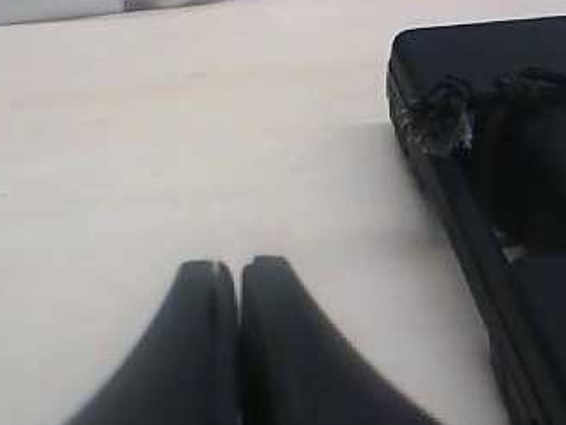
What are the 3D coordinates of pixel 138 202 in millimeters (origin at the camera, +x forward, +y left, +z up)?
(463, 78, 6)

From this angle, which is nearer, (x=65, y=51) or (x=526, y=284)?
(x=526, y=284)

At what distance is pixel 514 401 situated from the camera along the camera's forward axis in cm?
31.9

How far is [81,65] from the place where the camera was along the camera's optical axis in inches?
23.38

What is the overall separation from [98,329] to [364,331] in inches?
4.64

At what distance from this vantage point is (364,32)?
611 millimetres

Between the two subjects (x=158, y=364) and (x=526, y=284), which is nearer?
(x=158, y=364)

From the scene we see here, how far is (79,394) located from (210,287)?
0.274m

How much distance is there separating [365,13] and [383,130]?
0.537 feet

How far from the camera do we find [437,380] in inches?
14.13

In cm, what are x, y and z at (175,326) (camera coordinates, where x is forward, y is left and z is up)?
(9.5, 1.2, -1.2)

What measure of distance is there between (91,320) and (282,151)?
0.158 m

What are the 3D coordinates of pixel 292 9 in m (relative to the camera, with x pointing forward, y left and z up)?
(0.651, -0.008, 0.156)

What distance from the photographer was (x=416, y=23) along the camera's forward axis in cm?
61.7

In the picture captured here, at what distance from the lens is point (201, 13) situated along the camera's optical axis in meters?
0.654

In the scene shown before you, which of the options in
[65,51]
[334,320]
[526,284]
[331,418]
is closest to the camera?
[331,418]

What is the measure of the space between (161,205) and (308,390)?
0.386m

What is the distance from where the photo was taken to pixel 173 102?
547 millimetres

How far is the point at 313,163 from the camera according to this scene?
1.590 ft

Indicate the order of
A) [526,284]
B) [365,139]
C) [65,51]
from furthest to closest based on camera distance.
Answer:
1. [65,51]
2. [365,139]
3. [526,284]

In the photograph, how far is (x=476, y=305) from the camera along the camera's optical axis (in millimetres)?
356
